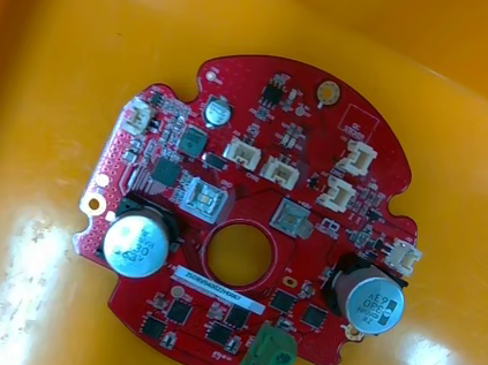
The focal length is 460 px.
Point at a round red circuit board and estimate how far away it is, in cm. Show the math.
Pixel: (248, 244)
Opposite edges: (184, 364), (321, 70)
Span in the image = sqrt((321 - 184)^2 + (364 - 70)^2) = 324 px
True span ≈ 9.1 cm
Depth = focal length * true span / span in the image = 460 * 9.1 / 324 = 12.9 cm
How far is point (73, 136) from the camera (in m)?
0.127
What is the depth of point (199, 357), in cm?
13.4
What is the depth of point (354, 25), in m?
0.132
